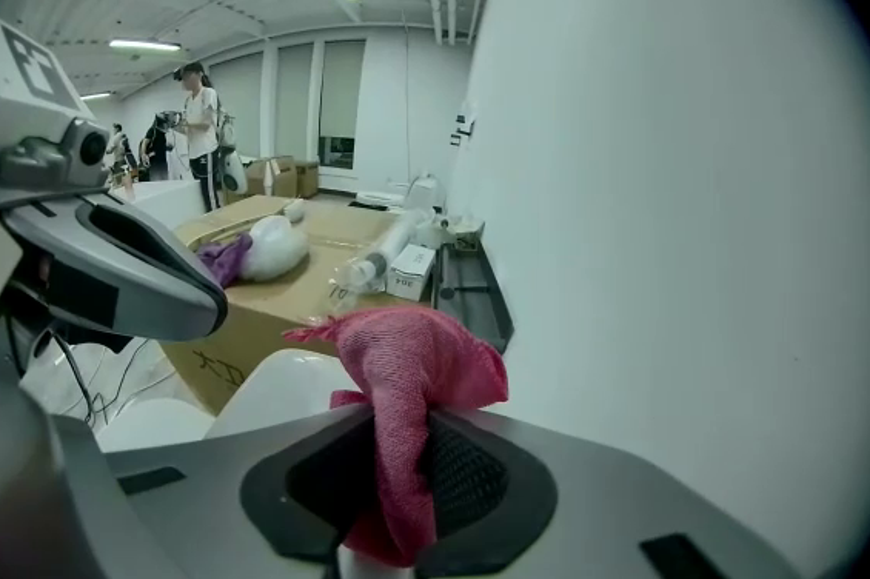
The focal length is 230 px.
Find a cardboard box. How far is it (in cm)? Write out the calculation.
Location: (410, 271)
Edge pixels: (391, 265), (426, 276)
Size in pixels = √((426 − 391)² + (276 − 265)²) = 37 px
Actual size ≈ 5.9 cm
Depth = focal length × actual size / size in pixels = 230 × 5.9 / 37 = 36.7 cm
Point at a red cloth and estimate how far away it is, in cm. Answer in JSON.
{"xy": [413, 359], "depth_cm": 10.0}
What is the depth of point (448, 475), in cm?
7.5
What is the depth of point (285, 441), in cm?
6.0
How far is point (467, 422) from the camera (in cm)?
7.7
